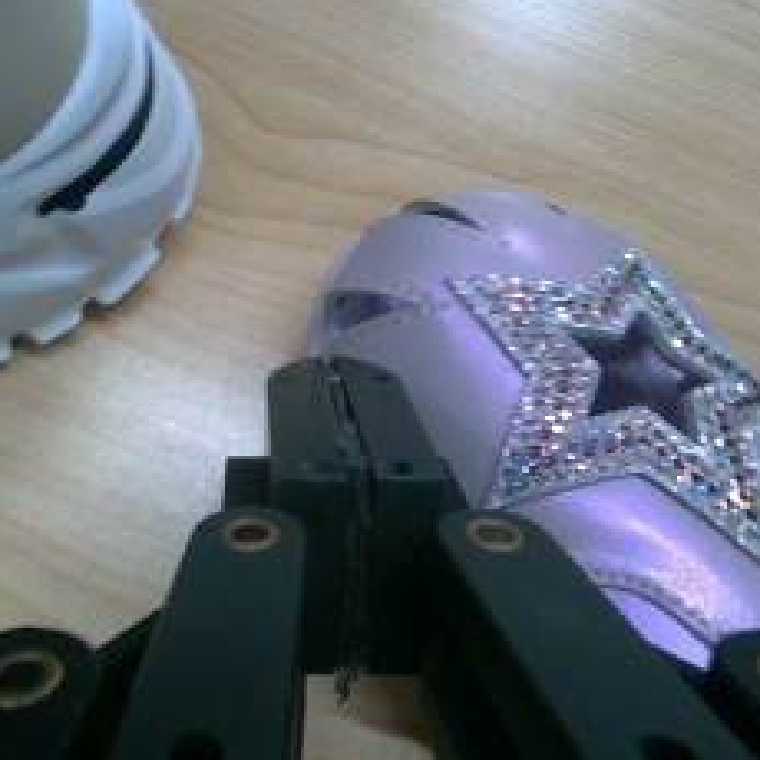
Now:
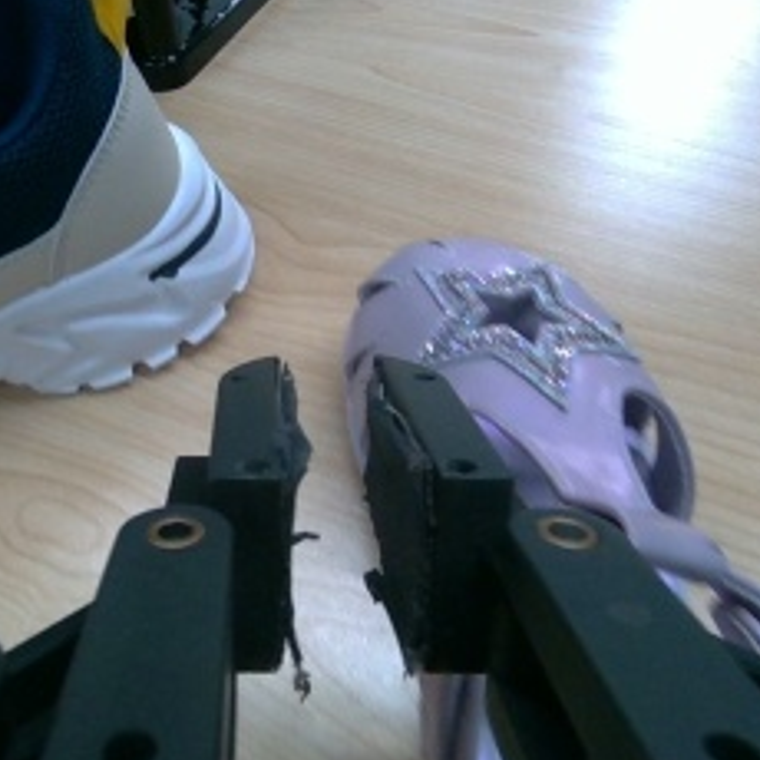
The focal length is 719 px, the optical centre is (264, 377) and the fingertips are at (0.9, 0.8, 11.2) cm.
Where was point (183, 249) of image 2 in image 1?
[95, 161]
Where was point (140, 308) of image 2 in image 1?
[22, 261]
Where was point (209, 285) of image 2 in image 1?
[135, 216]
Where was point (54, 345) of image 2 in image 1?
out of view
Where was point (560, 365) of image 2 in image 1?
[748, 481]
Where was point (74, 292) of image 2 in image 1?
out of view
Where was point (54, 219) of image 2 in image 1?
out of view
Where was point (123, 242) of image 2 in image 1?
out of view
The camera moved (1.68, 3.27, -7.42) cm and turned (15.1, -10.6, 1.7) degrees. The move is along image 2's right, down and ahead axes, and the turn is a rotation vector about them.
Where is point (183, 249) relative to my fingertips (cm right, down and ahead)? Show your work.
Match in image 1: (95, 161)
Lens distortion: small
With the camera's turn undone = (95, 161) rotated by (-15.1, 10.6, -1.7) degrees = (233, 363)
Shift in y = 363 - 249 = 114 px
Pixels from centre = 363 - 377 = -14 px
Depth = (focal length * move down - pixels from centre * move ahead) / shift = (719 * 3.27 - (-14) * (-7.42)) / 114 = (2351.13 - 103.88) / 114 = 2247.25 / 114 = 19.7 cm
Right of the camera = (x - centre x) * depth / focal length = (183 - 264) * 19.7 / 719 = -2.2 cm
Down from the camera = (y - centre y) * depth / focal length = (249 - 377) * 19.7 / 719 = -3.5 cm
Offset = (right, down, depth) - fingertips = (-2.2, -3.5, 19.7) - (0.9, 0.8, 11.2) = (-3.1, -4.3, 8.5) cm
Is that point where the fingertips would close? no
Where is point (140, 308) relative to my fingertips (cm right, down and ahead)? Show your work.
Match in image 1: (22, 261)
Lens distortion: small
With the camera's turn undone = (22, 261) rotated by (-15.1, 10.6, -1.7) degrees = (164, 458)
Shift in y = 458 - 308 = 150 px
Pixels from centre = 458 - 377 = 81 px
Depth = (focal length * move down - pixels from centre * move ahead) / shift = (719 * 3.27 - 81 * (-7.42)) / 150 = (2351.13 - (-601.02)) / 150 = 2952.15 / 150 = 19.7 cm
Right of the camera = (x - centre x) * depth / focal length = (140 - 264) * 19.7 / 719 = -3.4 cm
Down from the camera = (y - centre y) * depth / focal length = (308 - 377) * 19.7 / 719 = -1.9 cm
Offset = (right, down, depth) - fingertips = (-3.4, -1.9, 19.7) - (0.9, 0.8, 11.2) = (-4.3, -2.7, 8.5) cm
Is that point where the fingertips would close? no
